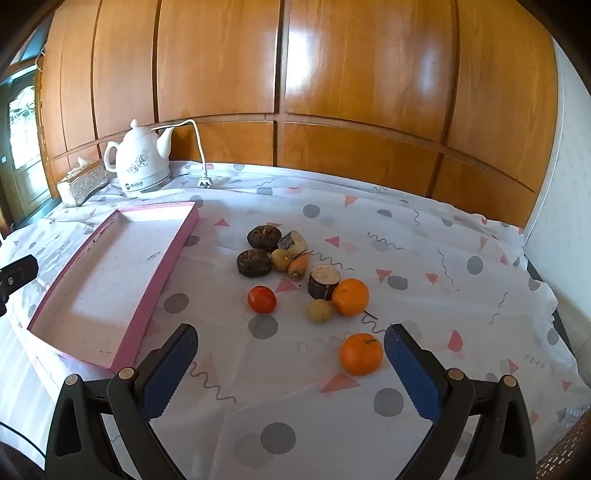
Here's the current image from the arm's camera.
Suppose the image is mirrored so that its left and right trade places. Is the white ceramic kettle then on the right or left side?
right
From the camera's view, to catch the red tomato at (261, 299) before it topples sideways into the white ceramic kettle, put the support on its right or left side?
left
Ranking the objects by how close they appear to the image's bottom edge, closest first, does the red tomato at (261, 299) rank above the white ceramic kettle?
yes
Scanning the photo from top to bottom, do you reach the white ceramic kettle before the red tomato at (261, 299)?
yes
